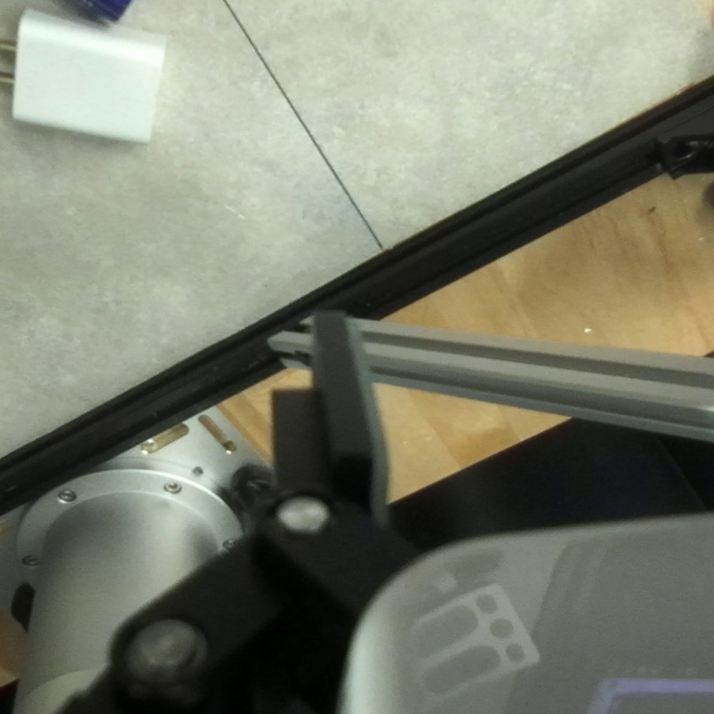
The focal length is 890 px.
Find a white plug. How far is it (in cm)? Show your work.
Pixel: (88, 66)
Edge pixels: (59, 128), (77, 22)
Apparent size = sqrt((77 - 59)^2 + (128 - 22)^2) = 108 px
Actual size ≈ 3.9 cm
Depth = focal length * actual size / apparent size = 890 * 3.9 / 108 = 32.1 cm
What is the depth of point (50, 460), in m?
0.461
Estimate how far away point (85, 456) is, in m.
0.465
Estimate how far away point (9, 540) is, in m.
0.482
